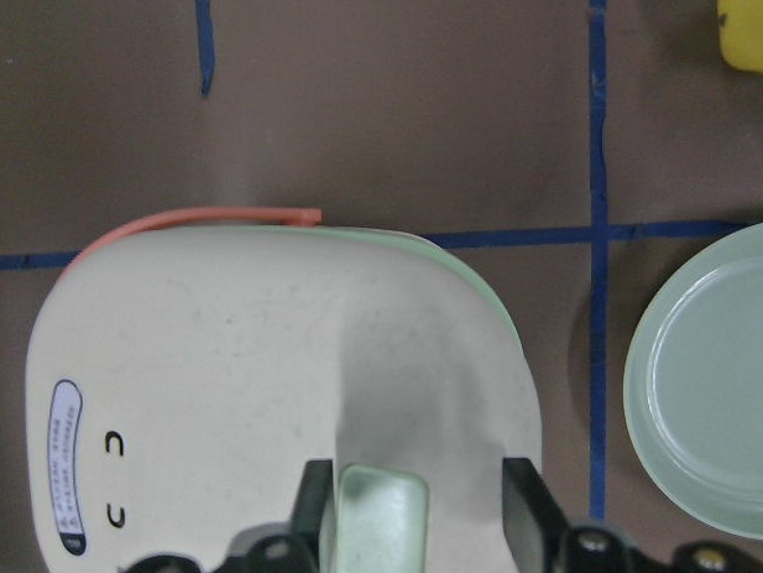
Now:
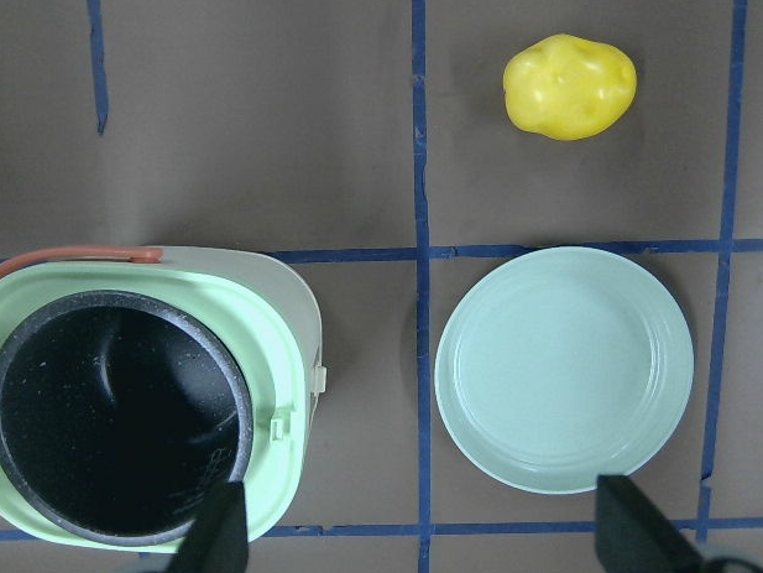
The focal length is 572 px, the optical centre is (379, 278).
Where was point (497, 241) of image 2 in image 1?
[695, 217]
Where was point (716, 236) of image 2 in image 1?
out of view
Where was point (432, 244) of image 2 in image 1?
[611, 222]
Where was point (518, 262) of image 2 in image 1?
[734, 240]
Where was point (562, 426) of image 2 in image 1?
out of view
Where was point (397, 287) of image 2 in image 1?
[566, 277]
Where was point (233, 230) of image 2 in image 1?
[361, 209]
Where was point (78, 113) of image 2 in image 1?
[177, 70]
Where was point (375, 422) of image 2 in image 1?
hidden
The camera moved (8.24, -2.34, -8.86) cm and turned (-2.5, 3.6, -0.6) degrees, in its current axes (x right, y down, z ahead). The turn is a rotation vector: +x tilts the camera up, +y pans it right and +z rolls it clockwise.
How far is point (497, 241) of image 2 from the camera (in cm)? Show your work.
Same point in image 1: (695, 217)
Lens distortion: small
Corrected for the turn = (695, 217) rotated by (2.5, -3.6, 0.6) degrees = (652, 197)
Shift in x = 652 - 497 = 155 px
Pixels from centre = 652 - 379 = 273 px
Depth = (focal length * move right - pixels from centre * move ahead) / shift = (572 * 8.24 - 273 * (-8.86)) / 155 = (4713.28 - (-2418.78)) / 155 = 7132.06 / 155 = 46.0 cm
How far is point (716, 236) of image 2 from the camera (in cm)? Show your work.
Same point in image 1: out of view, so can't triangulate
Depth by eye ~ 45.0 cm
